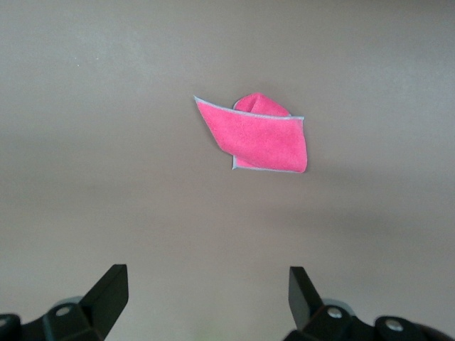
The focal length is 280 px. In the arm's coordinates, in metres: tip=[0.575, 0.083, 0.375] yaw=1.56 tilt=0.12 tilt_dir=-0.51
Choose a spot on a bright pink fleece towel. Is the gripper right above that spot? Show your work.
Bright pink fleece towel: pixel (259, 133)
Going straight down, the gripper lands at: (232, 160)
Error right in the picture ≈ 0.049 m
Error up in the picture ≈ 0.055 m
Picture right, in the arm's axes = (cos(yaw), sin(yaw)) = (cos(1.56), sin(1.56)) = (0.011, 1.000)
Picture up, in the arm's axes = (-sin(yaw), cos(yaw)) = (-1.000, 0.011)
Move = error right * picture right + error up * picture up = 0.049 * (0.011, 1.000) + 0.055 * (-1.000, 0.011) = (-0.054, 0.050) m
New position = tip + move = (0.575, 0.083) + (-0.054, 0.050) = (0.521, 0.133) m
Distance to move = sqrt((-0.054)^2 + 0.050^2) = 0.074 m
Lined up (within 0.02 m)? 0.074 >= 0.02, so no
